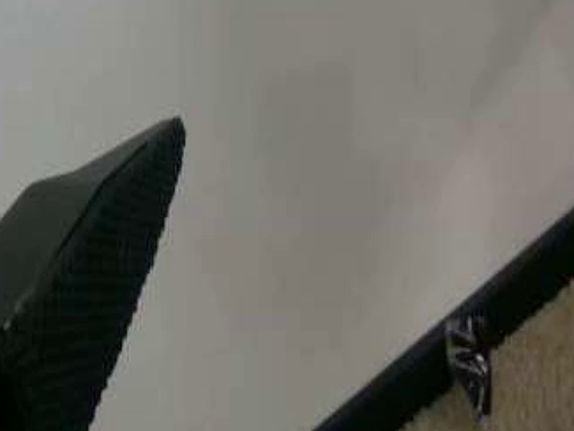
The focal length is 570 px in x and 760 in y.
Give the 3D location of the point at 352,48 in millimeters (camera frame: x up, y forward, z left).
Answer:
(87, 392, -46)

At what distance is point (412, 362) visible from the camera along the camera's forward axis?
19.38 inches

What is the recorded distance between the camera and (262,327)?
1.518ft

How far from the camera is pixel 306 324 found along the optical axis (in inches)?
18.41

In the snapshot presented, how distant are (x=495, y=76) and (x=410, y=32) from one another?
0.076 m

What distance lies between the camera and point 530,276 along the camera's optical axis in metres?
0.481

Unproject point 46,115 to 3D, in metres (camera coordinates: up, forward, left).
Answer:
(0.048, 0.379, 0.147)

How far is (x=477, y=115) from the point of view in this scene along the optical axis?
16.76 inches

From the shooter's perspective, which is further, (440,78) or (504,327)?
(504,327)

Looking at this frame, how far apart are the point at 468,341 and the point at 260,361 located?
0.174m

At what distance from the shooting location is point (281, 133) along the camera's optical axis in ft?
1.334

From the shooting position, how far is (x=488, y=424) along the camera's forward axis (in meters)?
0.470

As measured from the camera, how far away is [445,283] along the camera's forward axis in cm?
47.8

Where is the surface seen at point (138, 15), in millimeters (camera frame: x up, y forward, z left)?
(94, 364, 90)

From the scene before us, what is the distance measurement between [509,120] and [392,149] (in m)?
0.097

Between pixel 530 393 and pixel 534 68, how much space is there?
19.9 cm

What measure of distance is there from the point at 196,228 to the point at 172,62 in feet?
0.304

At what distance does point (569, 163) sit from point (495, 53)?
110 millimetres

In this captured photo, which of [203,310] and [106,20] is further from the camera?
[203,310]

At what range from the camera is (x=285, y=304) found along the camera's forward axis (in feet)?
1.503
